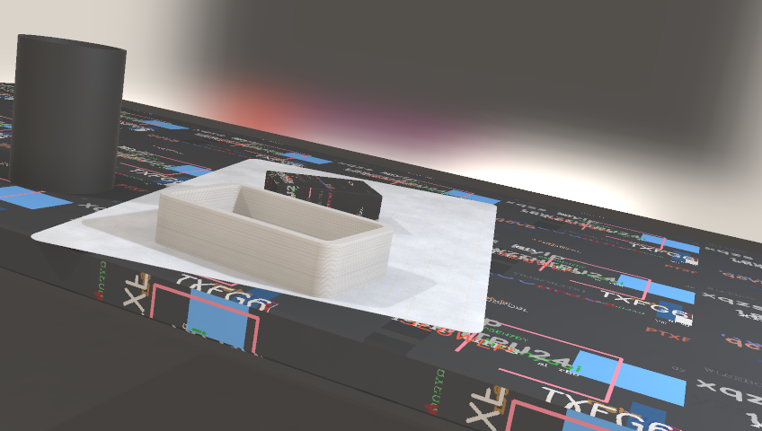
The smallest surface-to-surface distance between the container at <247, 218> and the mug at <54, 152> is 11.5 cm.
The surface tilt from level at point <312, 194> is 89°.
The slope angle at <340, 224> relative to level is 90°.
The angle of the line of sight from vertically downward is 78°.
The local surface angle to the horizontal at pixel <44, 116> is 90°.
